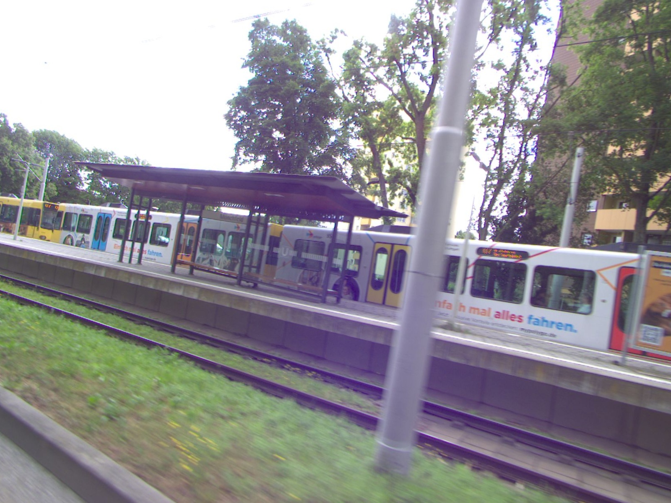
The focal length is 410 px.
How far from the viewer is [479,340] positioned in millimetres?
8399

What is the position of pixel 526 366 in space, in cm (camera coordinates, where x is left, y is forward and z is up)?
(-318, 675, -184)

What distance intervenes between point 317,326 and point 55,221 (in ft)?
83.4

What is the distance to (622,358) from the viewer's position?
8996 millimetres

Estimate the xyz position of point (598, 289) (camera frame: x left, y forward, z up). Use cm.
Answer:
(-680, 1047, -96)

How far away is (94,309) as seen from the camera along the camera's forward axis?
1150 centimetres

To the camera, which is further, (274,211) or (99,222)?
(99,222)

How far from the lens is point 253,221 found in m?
14.3

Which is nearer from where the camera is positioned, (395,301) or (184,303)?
(184,303)

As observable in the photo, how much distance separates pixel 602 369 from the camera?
6.69m

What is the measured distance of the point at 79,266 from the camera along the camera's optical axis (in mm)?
13819

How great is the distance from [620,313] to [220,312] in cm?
1032

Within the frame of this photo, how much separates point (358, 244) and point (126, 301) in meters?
7.90

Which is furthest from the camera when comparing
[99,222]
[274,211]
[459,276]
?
[99,222]

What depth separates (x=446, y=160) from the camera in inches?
140

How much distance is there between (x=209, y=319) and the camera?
11576 mm

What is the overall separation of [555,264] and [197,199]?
38.7ft

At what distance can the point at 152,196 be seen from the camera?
1641cm

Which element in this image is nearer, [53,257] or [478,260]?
[478,260]

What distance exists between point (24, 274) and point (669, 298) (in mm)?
20781

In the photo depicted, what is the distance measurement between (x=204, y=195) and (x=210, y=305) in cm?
458

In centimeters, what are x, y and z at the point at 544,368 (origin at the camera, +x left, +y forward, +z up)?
(-342, 661, -184)

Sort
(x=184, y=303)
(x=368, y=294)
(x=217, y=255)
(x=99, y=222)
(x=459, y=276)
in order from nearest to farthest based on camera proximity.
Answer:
(x=459, y=276) < (x=184, y=303) < (x=368, y=294) < (x=217, y=255) < (x=99, y=222)
